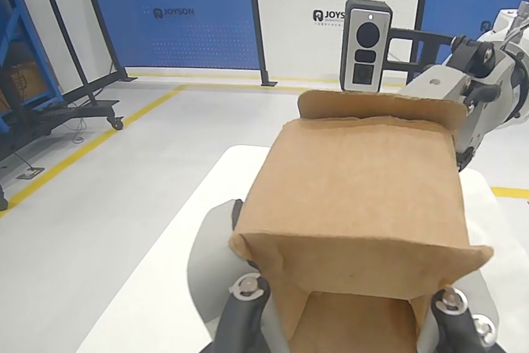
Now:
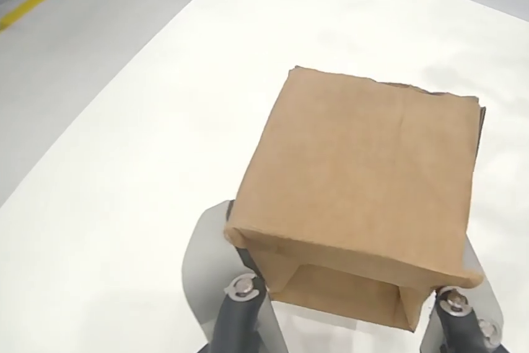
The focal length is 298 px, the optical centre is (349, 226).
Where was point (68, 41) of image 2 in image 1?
[72, 213]
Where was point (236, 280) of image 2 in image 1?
moved
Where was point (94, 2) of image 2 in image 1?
[96, 178]
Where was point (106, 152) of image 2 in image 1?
[136, 321]
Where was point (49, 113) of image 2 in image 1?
[54, 278]
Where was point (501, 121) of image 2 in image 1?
hidden
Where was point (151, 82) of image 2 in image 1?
[164, 266]
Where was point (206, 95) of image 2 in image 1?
hidden
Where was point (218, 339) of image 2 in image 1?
on the gripper
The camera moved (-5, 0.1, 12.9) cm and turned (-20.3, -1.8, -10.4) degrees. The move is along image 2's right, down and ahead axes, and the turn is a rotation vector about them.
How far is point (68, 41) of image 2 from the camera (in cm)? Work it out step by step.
In image 1: (72, 213)
Lens distortion: too large to triangulate
Depth by eye ≈ 115.7 cm
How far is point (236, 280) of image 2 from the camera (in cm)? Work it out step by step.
In image 1: it moved, so can't triangulate
Depth by eye ≈ 9.2 cm
